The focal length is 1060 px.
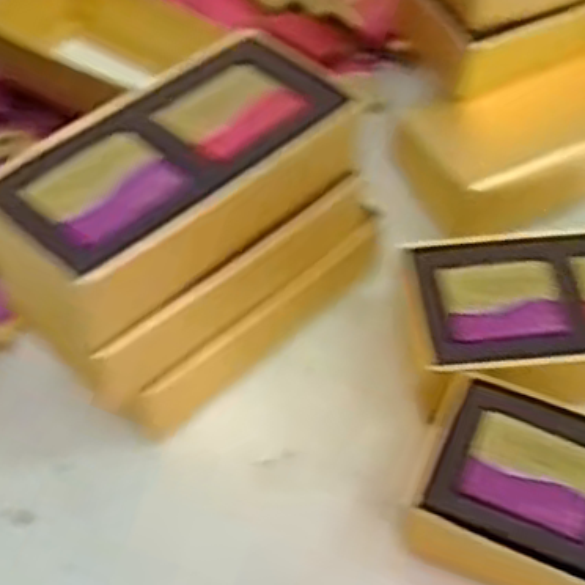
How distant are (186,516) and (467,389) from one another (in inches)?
4.04

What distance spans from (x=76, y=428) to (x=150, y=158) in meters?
0.11

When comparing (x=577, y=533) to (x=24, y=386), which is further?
(x=24, y=386)

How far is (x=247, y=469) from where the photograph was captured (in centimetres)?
36.7

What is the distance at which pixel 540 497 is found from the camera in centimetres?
32.4

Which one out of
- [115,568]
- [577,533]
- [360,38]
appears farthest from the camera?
[360,38]

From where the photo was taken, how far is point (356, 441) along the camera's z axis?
368 millimetres

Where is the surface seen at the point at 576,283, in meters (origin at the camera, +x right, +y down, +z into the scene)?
(0.101, -0.003, 0.375)

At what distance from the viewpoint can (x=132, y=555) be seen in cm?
35.0

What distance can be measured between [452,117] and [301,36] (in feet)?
0.31

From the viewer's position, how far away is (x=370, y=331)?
39.0 centimetres

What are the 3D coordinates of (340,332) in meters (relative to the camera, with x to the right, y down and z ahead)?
(0.018, 0.015, 0.392)

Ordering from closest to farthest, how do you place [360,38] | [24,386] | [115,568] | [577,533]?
[577,533] → [115,568] → [24,386] → [360,38]

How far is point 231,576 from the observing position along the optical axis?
34.4cm

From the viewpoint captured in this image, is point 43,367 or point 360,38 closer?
point 43,367

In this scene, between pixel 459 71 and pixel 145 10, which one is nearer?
pixel 459 71

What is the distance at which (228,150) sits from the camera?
0.33 meters

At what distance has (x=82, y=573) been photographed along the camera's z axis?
0.35 metres

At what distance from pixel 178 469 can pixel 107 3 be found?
235 mm

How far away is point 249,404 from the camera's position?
381mm

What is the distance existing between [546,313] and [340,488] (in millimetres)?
93

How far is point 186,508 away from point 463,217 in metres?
0.15

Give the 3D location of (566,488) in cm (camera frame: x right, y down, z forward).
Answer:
(8.4, 6.0, 32.6)
